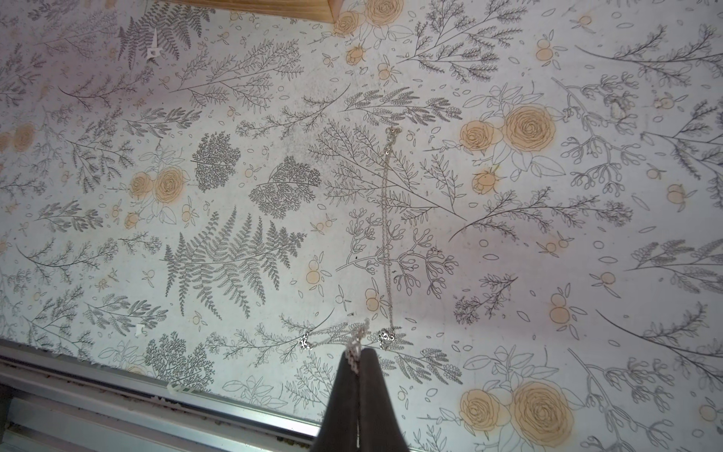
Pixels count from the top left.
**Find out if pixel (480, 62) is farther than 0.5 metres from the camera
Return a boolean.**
false

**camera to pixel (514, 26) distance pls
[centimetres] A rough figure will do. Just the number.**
25

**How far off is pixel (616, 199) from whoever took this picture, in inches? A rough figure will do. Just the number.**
8

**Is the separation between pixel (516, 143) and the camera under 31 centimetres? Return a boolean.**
true

